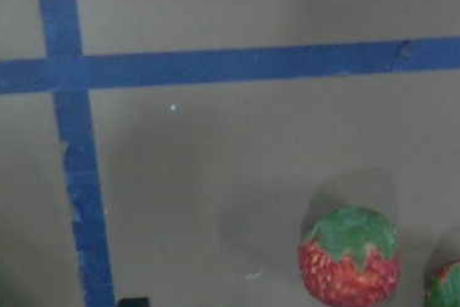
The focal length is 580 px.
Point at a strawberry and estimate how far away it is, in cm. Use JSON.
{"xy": [348, 255], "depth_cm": 17.1}
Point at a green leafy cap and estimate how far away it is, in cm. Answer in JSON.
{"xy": [353, 230], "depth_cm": 17.4}
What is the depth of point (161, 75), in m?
0.17
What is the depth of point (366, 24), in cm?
17.3
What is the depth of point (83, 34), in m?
0.16
